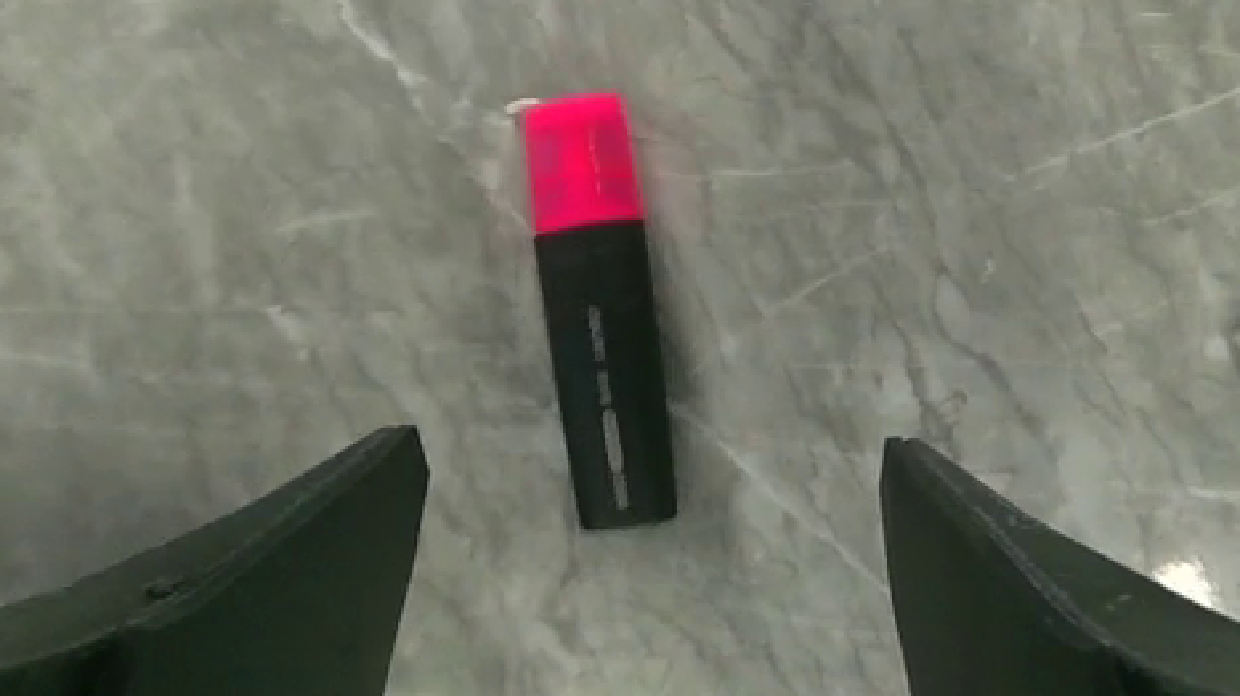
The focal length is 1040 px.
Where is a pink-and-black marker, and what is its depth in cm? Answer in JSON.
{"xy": [585, 200], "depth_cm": 25.1}
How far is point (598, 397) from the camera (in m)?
0.249
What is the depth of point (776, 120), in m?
0.265
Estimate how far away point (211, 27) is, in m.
0.286
